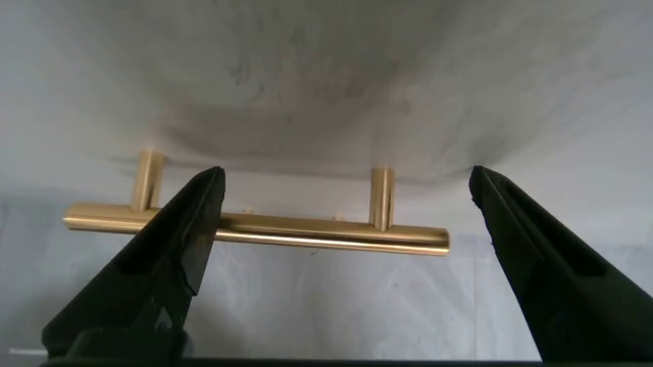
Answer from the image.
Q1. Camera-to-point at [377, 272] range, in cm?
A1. 53.5

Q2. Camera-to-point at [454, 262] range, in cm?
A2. 53.9

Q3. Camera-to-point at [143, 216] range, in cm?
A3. 12.9

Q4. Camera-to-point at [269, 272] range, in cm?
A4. 53.1

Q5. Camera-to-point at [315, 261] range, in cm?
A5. 53.2

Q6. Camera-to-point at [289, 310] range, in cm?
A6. 52.9

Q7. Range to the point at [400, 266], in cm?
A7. 53.5

